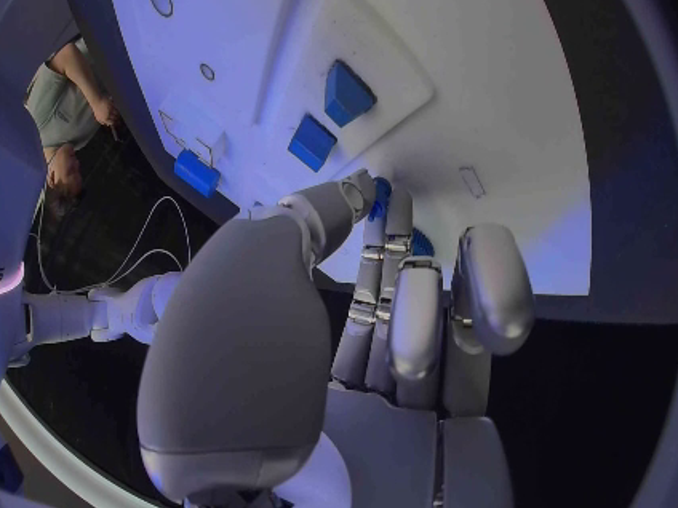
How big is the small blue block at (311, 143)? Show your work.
Physical span ≈ 2.1 cm
Edges: (294, 133), (329, 153)
Apparent span = √((329 − 294)² + (153 − 133)²) = 40 px
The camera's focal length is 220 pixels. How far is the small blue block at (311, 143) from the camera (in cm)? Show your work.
Distance from the camera = focal length × physical span / apparent span = 220 × 2.1 / 40 = 11.6 cm
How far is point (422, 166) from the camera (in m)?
0.111
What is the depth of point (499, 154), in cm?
7.7
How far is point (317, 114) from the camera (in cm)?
10.7
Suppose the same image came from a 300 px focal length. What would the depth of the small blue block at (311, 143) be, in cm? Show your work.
Distance from the camera = focal length × physical span / apparent span = 300 × 2.1 / 40 = 15.8 cm
